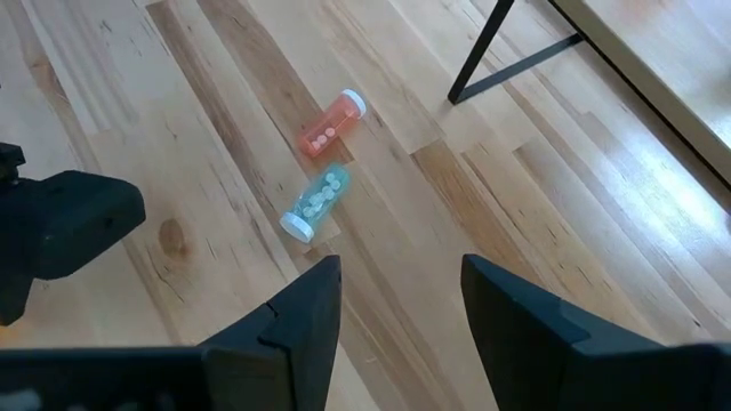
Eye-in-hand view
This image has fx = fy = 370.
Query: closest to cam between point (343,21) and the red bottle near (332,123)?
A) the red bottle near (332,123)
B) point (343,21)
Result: A
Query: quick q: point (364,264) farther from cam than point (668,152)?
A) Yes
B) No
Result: B
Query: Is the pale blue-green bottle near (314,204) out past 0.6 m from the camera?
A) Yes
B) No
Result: B
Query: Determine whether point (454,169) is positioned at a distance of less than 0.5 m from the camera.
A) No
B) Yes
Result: B
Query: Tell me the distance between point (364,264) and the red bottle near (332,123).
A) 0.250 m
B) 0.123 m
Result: B
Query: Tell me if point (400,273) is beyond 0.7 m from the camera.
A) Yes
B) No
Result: B
